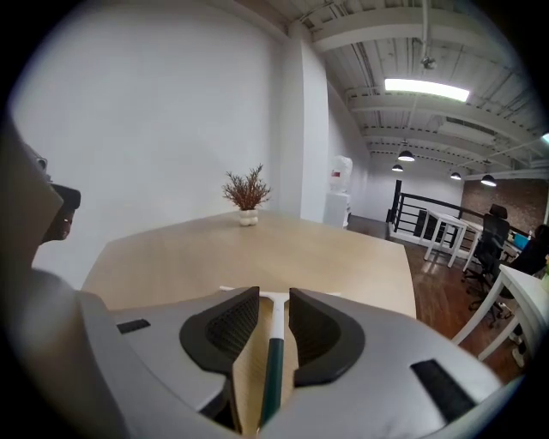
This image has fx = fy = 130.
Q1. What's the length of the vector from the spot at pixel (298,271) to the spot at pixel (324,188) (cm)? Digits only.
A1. 127.9

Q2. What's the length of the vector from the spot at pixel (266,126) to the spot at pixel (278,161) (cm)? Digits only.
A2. 32.6

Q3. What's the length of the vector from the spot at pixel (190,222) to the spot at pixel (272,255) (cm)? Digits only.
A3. 58.9

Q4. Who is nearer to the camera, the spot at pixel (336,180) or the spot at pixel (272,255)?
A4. spot at pixel (272,255)

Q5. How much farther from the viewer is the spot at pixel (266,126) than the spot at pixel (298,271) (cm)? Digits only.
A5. 61.8

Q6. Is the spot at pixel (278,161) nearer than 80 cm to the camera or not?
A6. no

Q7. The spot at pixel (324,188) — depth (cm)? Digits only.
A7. 139.2

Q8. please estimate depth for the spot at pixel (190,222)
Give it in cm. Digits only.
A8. 69.6

